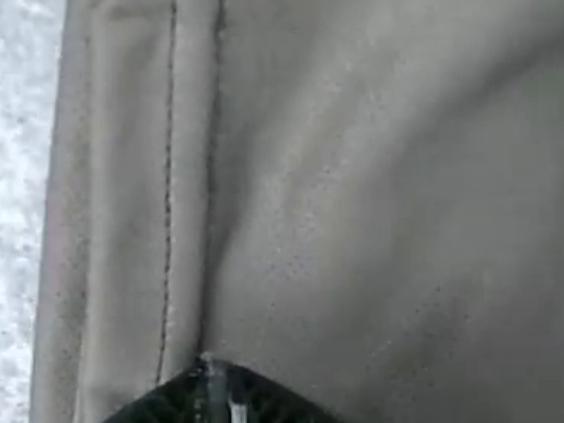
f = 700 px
Range to point (489, 210) (meters)?
0.113
Range to the olive shirt at pixel (437, 175) (meters)?
0.111
Range to point (304, 78) (meters)?
0.108
Range to point (259, 46) (meters)?
0.107
